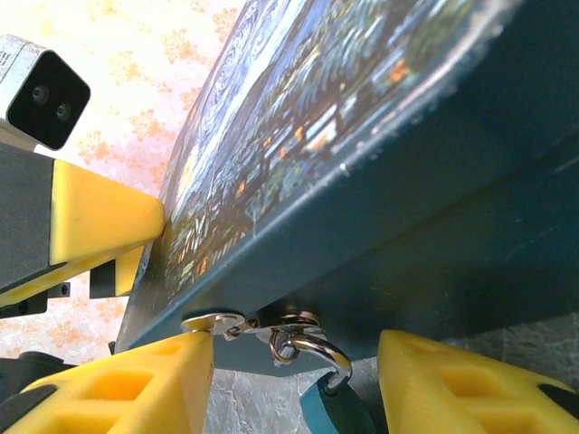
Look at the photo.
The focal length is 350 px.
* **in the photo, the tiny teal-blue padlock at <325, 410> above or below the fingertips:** below
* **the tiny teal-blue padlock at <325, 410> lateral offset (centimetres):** right: 1
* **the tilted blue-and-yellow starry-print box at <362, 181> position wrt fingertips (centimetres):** right: 1; up: 6; back: 3
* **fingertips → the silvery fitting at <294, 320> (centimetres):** 1
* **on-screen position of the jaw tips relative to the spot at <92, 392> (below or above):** above
